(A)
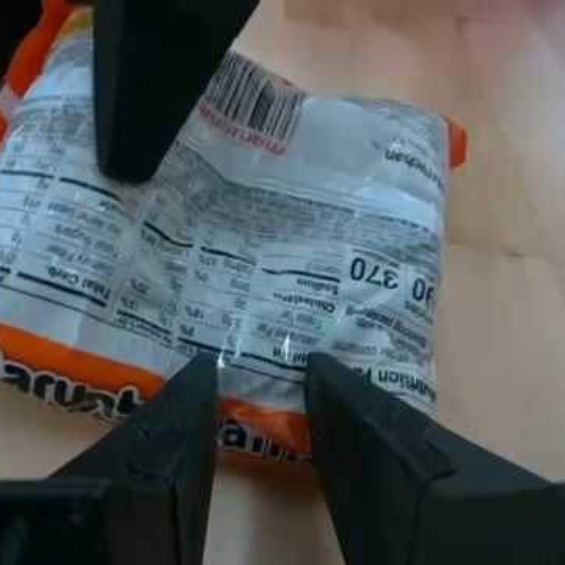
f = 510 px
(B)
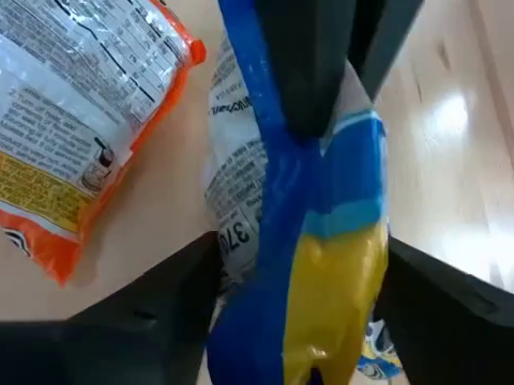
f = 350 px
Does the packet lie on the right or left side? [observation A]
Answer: left
